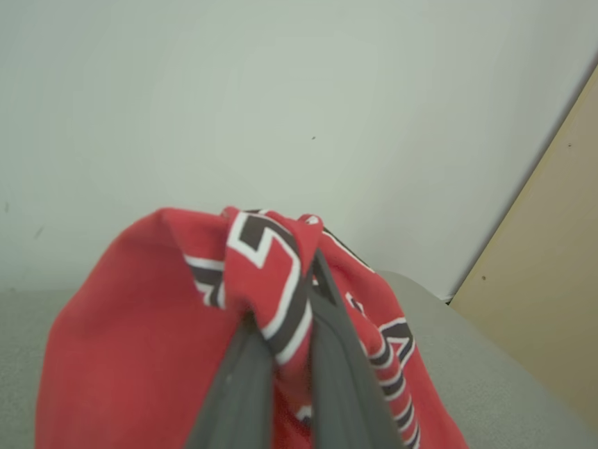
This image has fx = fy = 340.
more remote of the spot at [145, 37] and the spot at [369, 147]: The spot at [369, 147]
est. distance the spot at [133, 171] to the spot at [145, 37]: 6.4 in
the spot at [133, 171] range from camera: 17.8 in
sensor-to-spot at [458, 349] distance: 21.0 in
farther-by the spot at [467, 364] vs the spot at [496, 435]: 4.5 in
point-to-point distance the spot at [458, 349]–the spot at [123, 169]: 22.3 in
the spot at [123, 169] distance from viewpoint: 17.4 in
